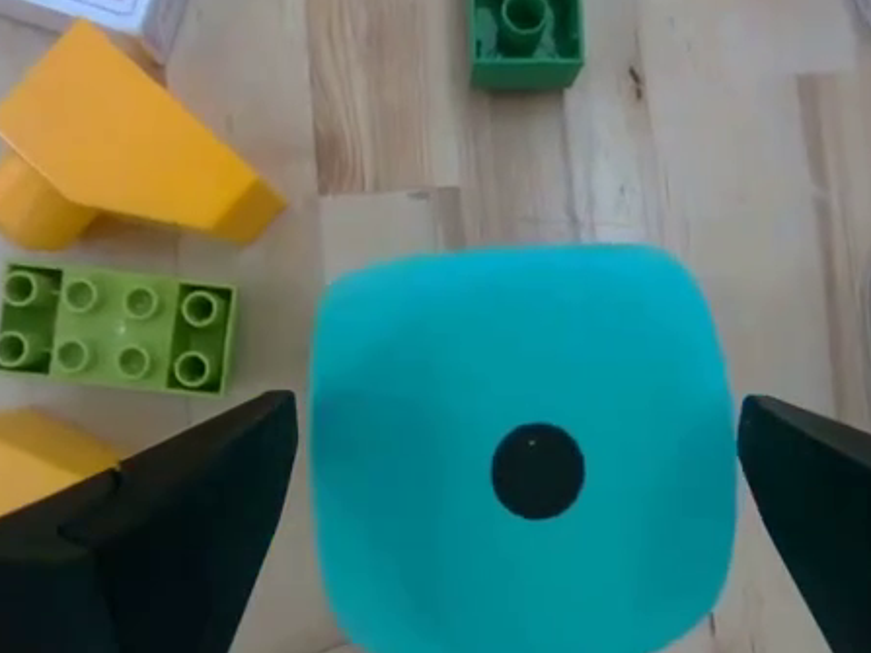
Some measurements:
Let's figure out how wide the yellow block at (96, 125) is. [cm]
3.4 cm or so.
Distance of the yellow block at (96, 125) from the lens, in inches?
Roughly 6.4 in.
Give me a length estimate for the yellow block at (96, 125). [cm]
Probably 6.3 cm.
